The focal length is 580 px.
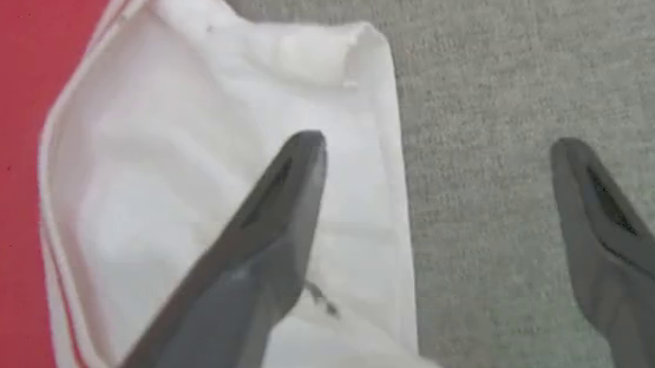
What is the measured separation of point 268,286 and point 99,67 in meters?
0.09

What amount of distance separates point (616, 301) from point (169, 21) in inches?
4.56

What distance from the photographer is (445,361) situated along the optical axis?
12.2 centimetres

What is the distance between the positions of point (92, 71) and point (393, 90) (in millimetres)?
74

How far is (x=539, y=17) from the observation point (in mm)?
124

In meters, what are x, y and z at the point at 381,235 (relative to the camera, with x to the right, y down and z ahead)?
(0.012, 0.011, 0.129)

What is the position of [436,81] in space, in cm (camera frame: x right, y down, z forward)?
(2.5, -2.3, 13.0)

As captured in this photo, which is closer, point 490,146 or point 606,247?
point 606,247

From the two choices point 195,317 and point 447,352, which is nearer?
point 195,317

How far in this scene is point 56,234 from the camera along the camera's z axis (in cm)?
14.7

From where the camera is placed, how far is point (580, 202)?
0.287ft

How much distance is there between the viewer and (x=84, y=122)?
0.483ft

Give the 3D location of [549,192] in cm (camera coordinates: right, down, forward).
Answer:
(4.7, 0.2, 11.9)

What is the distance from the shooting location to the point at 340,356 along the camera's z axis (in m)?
0.12

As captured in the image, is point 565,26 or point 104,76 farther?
point 104,76

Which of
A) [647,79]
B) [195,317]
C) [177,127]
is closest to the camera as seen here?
[195,317]

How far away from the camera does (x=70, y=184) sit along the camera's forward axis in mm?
147

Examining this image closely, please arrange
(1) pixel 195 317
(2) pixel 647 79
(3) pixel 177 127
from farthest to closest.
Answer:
(3) pixel 177 127 → (2) pixel 647 79 → (1) pixel 195 317

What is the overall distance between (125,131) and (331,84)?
0.05 metres

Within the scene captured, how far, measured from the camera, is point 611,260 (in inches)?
3.08

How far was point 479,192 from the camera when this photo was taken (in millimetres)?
124

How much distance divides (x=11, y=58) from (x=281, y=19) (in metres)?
0.08

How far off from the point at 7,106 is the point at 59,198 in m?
0.04
